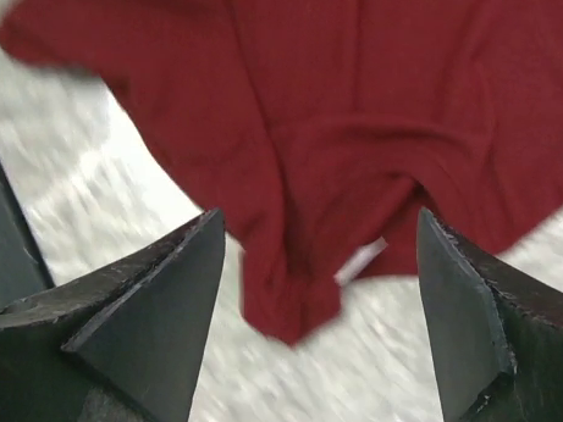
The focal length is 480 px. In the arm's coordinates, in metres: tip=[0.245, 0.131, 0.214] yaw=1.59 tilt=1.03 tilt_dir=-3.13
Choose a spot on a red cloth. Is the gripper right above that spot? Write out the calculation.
Red cloth: at (341, 53)
Where the gripper would land: (332, 230)
Gap right in the picture ≈ 0.007 m
Gap up in the picture ≈ 0.134 m
Picture right, in the arm's axes = (cos(yaw), sin(yaw)) = (cos(1.59), sin(1.59)) = (-0.019, 1.000)
Picture up, in the arm's axes = (-sin(yaw), cos(yaw)) = (-1.000, -0.019)
Move = gap right × picture right + gap up × picture up = 0.007 × (-0.019, 1.000) + 0.134 × (-1.000, -0.019) = (-0.134, 0.004) m
Goal = tip + move = (0.245, 0.131) + (-0.134, 0.004) = (0.111, 0.135) m
Length of the move = √((-0.134)² + 0.004²) = 0.134 m
Lined up (within 0.02 m)? 0.134 ≥ 0.02, so no
